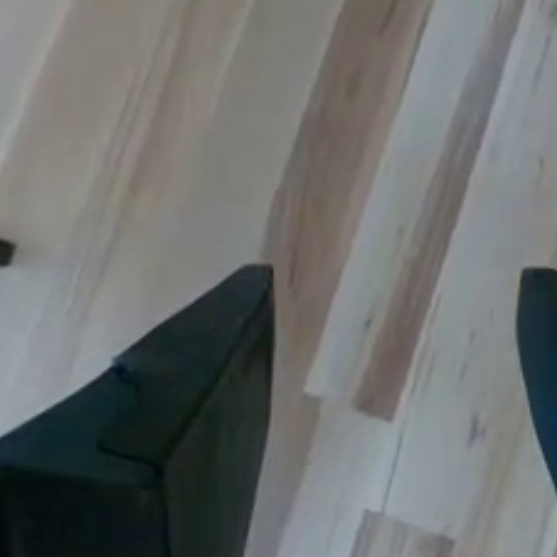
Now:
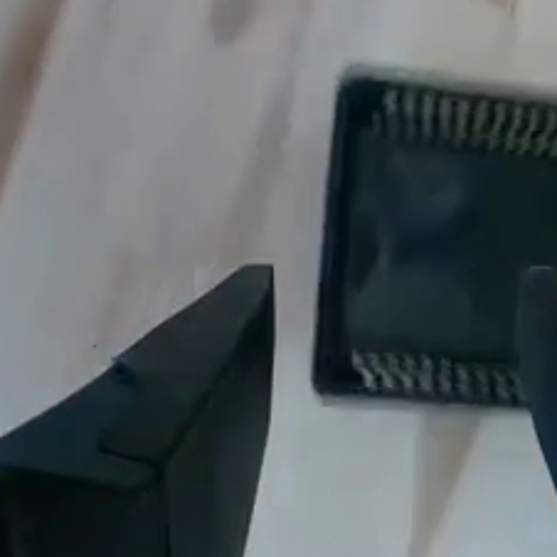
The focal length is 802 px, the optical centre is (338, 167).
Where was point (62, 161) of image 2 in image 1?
[516, 157]
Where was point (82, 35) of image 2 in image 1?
[528, 59]
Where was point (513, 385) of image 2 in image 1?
out of view
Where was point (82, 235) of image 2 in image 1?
[532, 216]
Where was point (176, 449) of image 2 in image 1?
on the gripper
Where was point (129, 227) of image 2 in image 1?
out of view
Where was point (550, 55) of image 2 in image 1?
out of view
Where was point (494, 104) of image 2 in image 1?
out of view
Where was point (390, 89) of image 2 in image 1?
out of view
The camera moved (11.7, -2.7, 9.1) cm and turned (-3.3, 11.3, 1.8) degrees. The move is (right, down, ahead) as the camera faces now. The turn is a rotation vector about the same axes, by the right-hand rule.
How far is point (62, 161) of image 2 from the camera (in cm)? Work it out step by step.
Same point in image 1: (516, 157)
Lens distortion: small
Without the rotation = (516, 157) rotated by (3.3, -11.3, -1.8) degrees = (354, 108)
Shift in x = 354 − 62 = 292 px
Pixels from centre = 354 − 338 = 16 px
Depth = (focal length × move right − pixels from centre × move ahead) / shift = (802 × 11.7 − 16 × 9.1) / 292 = (9383.4 − 145.6) / 292 = 9237.8 / 292 = 31.6 cm
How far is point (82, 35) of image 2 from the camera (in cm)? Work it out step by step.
Same point in image 1: (528, 59)
Lens distortion: small
Without the rotation = (528, 59) rotated by (3.3, -11.3, -1.8) degrees = (363, 11)
Shift in x = 363 − 82 = 281 px
Pixels from centre = 363 − 338 = 25 px
Depth = (focal length × move right − pixels from centre × move ahead) / shift = (802 × 11.7 − 25 × 9.1) / 281 = (9383.4 − 227.5) / 281 = 9155.9 / 281 = 32.6 cm
